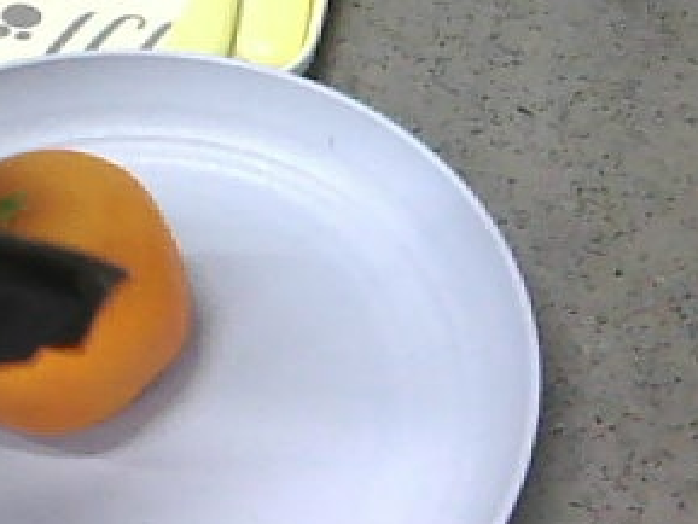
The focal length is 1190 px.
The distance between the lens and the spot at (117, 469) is 12.3 in.
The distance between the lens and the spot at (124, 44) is 16.5 in.
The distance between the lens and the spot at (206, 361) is 13.3 in.
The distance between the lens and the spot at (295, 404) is 12.8 in.
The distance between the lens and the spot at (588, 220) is 14.8 in.
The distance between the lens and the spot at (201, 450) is 12.4 in.
